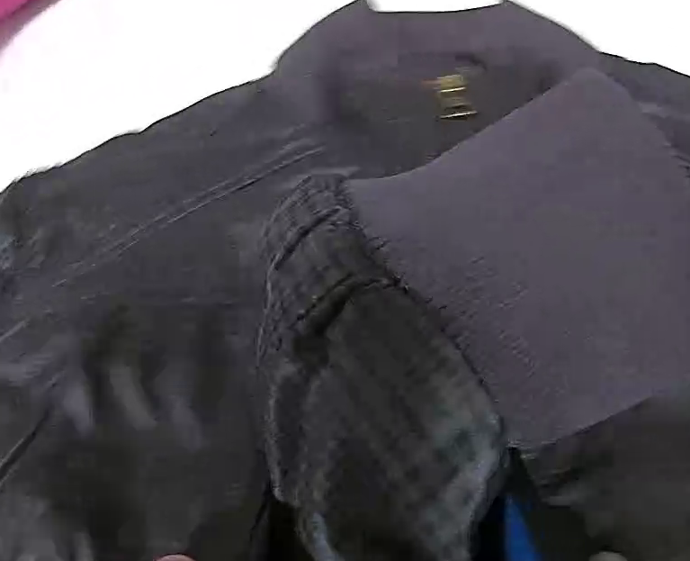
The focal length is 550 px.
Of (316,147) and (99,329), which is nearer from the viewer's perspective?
(99,329)

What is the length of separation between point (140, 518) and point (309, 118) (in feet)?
0.588

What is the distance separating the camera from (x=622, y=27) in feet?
1.017

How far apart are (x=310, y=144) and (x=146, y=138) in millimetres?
93

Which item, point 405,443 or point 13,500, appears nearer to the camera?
point 405,443

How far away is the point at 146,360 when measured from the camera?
0.177 meters

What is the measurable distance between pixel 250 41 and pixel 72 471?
0.966 feet

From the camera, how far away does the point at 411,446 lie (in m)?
0.093

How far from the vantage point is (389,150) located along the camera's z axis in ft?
0.736

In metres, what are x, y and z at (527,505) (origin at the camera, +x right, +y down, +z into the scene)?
(0.033, 0.040, 0.090)

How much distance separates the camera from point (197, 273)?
0.644ft

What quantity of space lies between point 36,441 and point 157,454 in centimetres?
4.8

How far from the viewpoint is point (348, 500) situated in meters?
0.093

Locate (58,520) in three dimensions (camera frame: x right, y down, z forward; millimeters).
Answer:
(-91, 73, 144)

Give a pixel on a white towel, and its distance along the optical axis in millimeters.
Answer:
(202, 29), 363 millimeters

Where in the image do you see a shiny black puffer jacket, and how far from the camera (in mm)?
(95, 353), 181 mm

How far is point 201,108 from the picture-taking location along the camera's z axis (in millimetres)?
270

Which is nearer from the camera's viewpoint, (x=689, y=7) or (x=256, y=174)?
(x=256, y=174)

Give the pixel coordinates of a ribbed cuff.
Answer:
[563, 263]

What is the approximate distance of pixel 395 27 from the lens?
0.289 m
